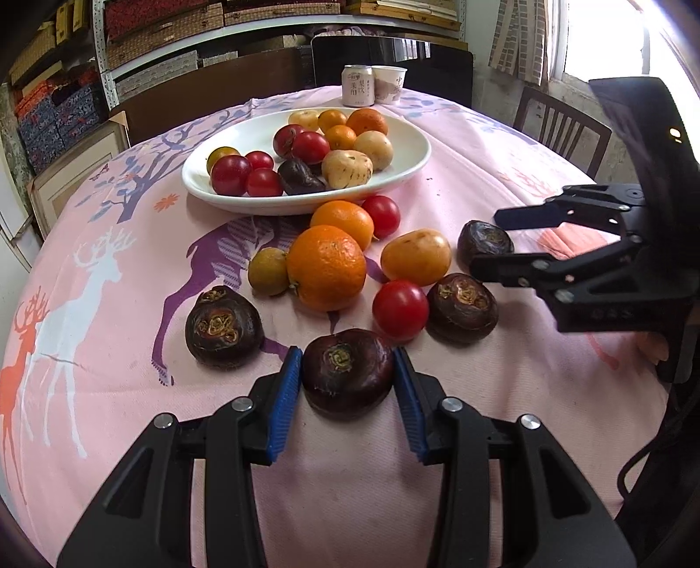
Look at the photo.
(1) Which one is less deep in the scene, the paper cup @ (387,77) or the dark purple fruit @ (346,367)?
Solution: The dark purple fruit is the nearer one.
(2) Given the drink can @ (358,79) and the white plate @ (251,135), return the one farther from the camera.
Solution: The drink can is further away.
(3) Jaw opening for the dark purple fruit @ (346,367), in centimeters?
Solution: 4.0 cm
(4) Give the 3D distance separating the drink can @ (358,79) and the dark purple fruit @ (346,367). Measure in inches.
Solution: roughly 20.5 in
